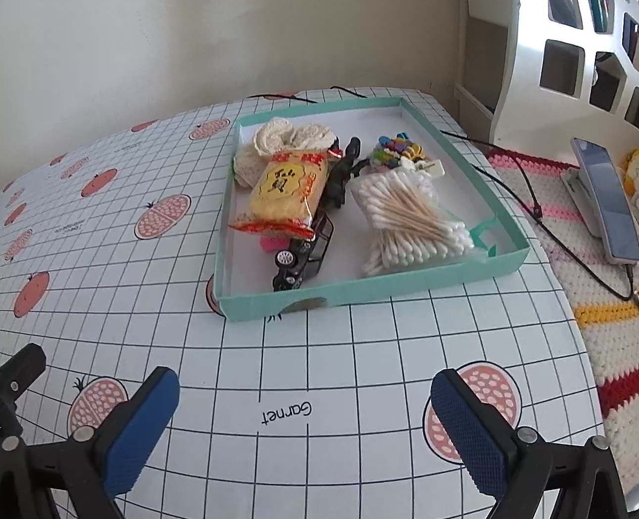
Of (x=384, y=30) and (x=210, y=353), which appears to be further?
(x=384, y=30)

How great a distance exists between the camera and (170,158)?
0.380 m

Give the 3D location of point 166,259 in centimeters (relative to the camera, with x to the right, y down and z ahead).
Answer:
(-13.7, -0.2, 24.8)

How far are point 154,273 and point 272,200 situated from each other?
13.4 cm

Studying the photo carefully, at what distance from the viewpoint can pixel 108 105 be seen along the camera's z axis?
530 mm

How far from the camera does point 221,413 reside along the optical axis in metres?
0.159

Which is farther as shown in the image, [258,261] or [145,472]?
[258,261]

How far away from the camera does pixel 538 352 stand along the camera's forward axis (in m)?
0.166

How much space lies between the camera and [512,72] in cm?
24.0

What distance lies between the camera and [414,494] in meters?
0.121

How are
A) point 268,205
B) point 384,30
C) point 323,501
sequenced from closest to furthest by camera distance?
point 323,501
point 268,205
point 384,30

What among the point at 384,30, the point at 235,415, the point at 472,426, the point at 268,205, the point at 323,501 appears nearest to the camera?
the point at 472,426

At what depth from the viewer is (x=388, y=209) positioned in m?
0.198

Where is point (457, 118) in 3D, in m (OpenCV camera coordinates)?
(0.295, -0.302, 0.552)

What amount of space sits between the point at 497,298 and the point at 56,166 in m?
0.843

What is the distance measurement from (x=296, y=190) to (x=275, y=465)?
0.166m

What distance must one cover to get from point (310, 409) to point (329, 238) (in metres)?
0.115

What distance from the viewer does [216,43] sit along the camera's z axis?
46.9 centimetres

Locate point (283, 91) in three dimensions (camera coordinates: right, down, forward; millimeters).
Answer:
(-68, -349, 560)

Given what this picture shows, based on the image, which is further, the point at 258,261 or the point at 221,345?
the point at 258,261

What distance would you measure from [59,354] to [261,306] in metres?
0.200

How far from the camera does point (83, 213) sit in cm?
32.5

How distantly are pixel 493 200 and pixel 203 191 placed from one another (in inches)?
11.32
